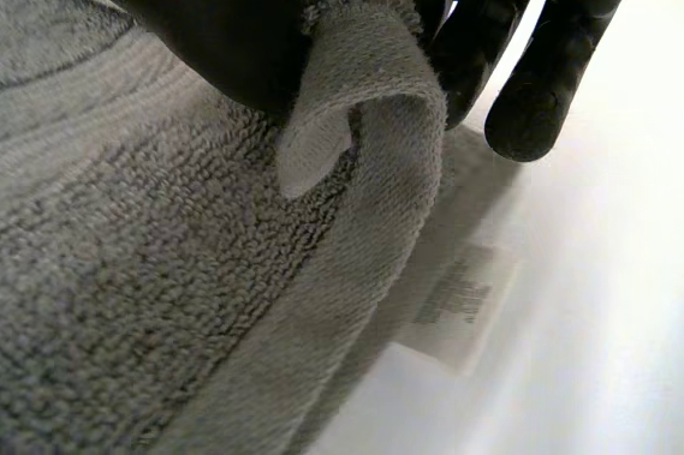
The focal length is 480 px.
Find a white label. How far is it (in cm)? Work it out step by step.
Location: (451, 328)
Edge pixels: (436, 289), (494, 318)
Size in pixels = sqrt((494 - 436)^2 + (318 - 289)^2) = 65 px
Real size ≈ 2.1 cm
Distance from the camera = focal length * real size / size in pixels = 480 * 2.1 / 65 = 15.5 cm
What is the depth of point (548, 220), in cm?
18.9
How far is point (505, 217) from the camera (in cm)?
18.3
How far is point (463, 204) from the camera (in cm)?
18.1
